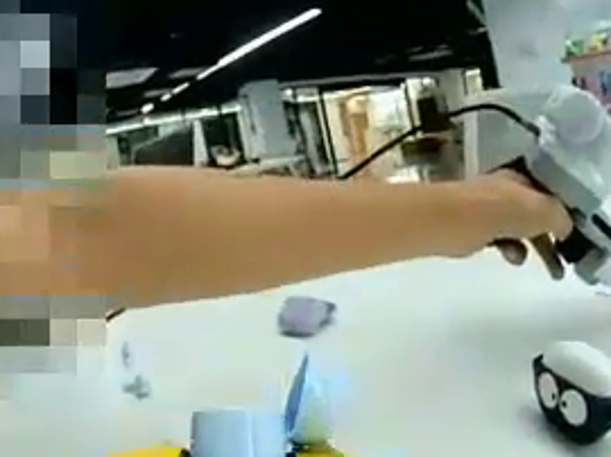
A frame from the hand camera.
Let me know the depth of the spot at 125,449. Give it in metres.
0.304
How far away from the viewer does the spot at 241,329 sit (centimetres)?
52.0
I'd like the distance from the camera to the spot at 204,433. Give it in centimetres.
9.8
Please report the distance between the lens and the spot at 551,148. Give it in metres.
0.315
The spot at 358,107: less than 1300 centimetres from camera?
Yes.
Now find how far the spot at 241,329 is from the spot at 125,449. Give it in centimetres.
22.9
